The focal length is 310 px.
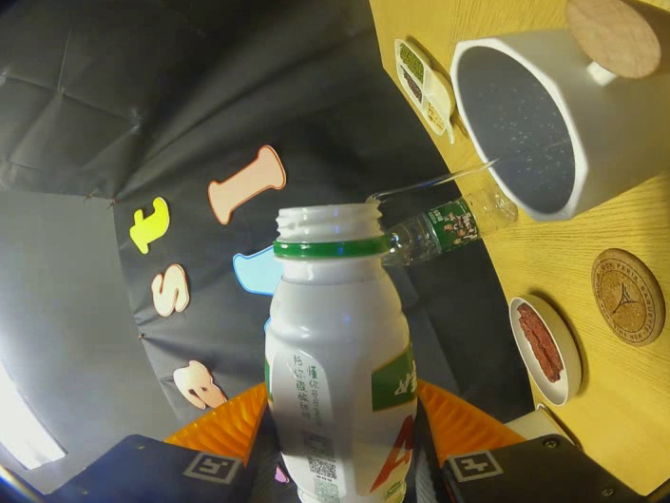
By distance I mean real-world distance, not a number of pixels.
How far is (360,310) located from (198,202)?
3.335 feet

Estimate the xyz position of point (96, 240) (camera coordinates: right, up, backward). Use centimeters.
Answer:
(-107.2, 6.5, -110.0)

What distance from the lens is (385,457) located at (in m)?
0.09

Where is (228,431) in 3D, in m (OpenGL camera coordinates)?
(-0.038, -0.071, -0.086)

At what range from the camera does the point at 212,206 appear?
0.94 m

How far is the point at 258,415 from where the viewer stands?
99mm

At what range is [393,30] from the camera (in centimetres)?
38.2

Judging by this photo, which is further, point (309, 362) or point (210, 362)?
point (210, 362)

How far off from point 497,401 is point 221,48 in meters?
1.28

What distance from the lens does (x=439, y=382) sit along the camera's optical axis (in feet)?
2.25

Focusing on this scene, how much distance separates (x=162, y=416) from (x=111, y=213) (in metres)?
1.10

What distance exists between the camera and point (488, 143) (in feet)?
0.34

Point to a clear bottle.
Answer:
[453, 224]

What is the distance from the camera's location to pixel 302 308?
9.1 centimetres

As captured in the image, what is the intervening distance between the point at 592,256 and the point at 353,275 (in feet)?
0.70

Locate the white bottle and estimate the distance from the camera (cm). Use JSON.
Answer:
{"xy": [339, 359], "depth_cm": 8.5}

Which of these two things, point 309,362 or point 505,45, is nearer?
point 505,45

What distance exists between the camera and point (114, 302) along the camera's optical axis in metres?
1.14

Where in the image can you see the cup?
(581,117)

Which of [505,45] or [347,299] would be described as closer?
[505,45]

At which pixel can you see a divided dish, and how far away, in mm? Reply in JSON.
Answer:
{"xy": [424, 86], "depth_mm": 379}
